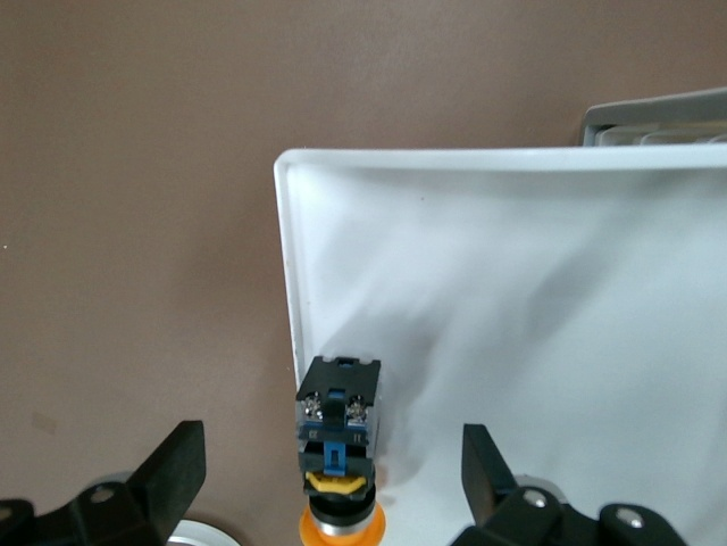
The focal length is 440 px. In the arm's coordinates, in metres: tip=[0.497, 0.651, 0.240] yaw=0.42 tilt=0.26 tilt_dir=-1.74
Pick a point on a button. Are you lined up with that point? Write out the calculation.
Button: at (336, 456)
Spot straight below the gripper: (342, 417)
Offset right in the image ≈ -0.003 m
Offset up in the image ≈ -0.021 m
Image right, in the arm's axes = (cos(yaw), sin(yaw)) = (cos(0.42), sin(0.42)) = (0.913, 0.408)
Image up, in the arm's axes = (-sin(yaw), cos(yaw)) = (-0.408, 0.913)
Move = offset right * image right + offset up * image up = -0.003 * (0.913, 0.408) + (-0.021) * (-0.408, 0.913) = (0.006, -0.020) m
Target = tip + move = (0.497, 0.651) + (0.006, -0.020) = (0.503, 0.631) m
Distance to move = sqrt(0.006^2 + (-0.020)^2) = 0.021 m
Lined up (within 0.02 m)? 0.021 >= 0.02, so no
